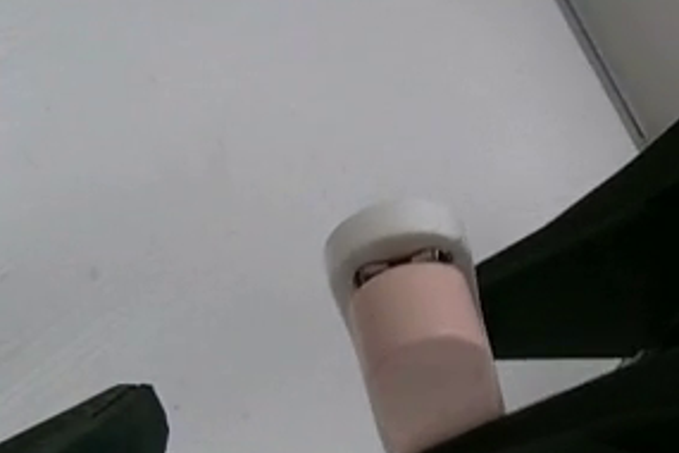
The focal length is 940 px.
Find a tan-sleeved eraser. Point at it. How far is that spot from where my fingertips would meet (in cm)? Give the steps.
Where the fingertips would meet: pixel (439, 403), depth ≈ 14.9 cm
Tan-sleeved eraser: pixel (413, 318), depth ≈ 17.0 cm
Ahead = object depth - fingertip depth = 17.0 - 14.9 = 2.1 cm
Right of the fingertips ≈ -0.6 cm
Down from the fingertips ≈ -1.3 cm
Total distance = √(ahead² + right² + down²) = √(2.1² + (-0.6)² + (-1.3)²) = 2.5 cm
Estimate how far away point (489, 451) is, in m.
0.184
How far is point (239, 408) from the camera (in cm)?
41.2
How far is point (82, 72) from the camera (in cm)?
39.7
